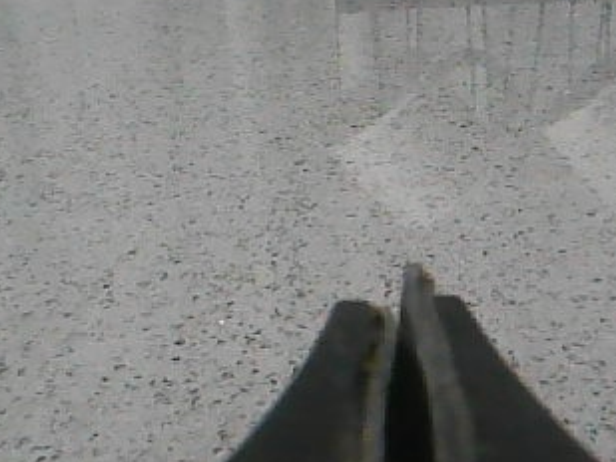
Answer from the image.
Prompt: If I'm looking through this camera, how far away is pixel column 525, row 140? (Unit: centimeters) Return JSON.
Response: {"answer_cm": 37.2}

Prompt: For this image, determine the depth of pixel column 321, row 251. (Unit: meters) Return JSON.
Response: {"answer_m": 0.309}

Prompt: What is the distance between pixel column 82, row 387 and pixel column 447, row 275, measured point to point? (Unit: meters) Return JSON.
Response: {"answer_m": 0.107}

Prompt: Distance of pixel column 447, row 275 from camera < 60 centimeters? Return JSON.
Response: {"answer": true}

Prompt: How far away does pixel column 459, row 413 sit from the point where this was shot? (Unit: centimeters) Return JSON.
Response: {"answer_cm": 8.9}

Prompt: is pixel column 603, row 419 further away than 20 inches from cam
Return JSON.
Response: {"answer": false}

